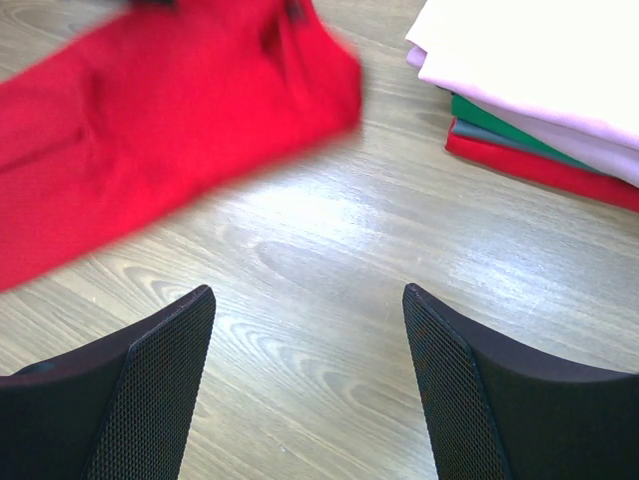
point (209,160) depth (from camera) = 13.8 inches
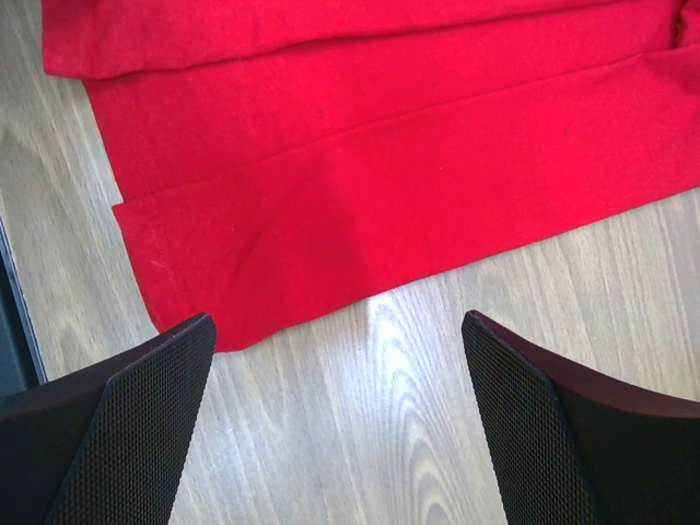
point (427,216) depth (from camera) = 9.9 inches
